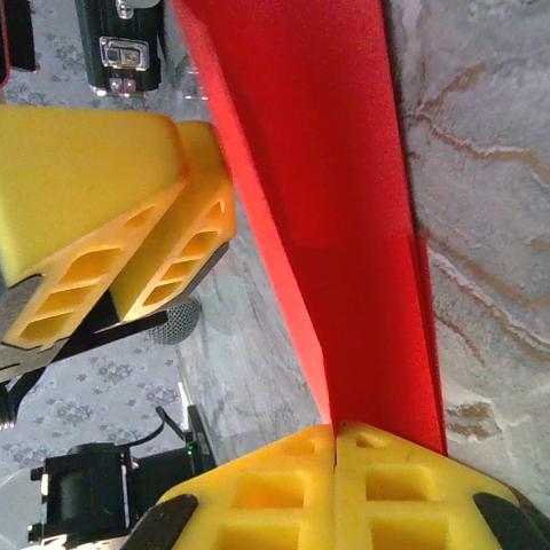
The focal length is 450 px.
how much to nudge the hand left or right for the red sheet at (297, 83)
Answer: Left: 0.8 centimetres.
Distance of the red sheet from the lens?
Answer: 9.2 centimetres.
